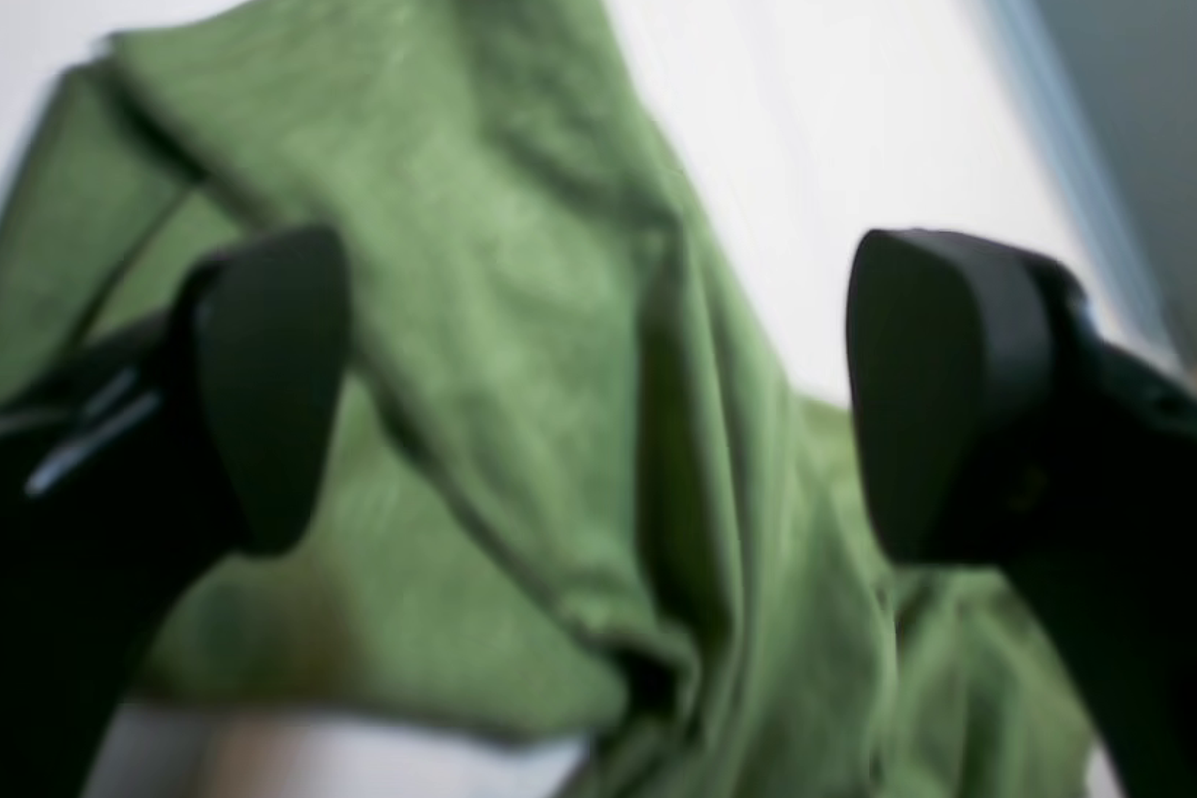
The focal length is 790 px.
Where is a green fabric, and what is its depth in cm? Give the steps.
Position in the image: (586, 564)
Edge pixels: (177, 698), (758, 326)
Size in pixels = √((758 - 177)² + (698 - 326)²) = 690 px
Real size ≈ 19.1 cm
Distance = focal length × real size / size in pixels = 790 × 19.1 / 690 = 21.9 cm
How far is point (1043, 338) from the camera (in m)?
0.071
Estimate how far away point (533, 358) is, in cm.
22.8
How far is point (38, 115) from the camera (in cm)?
15.9
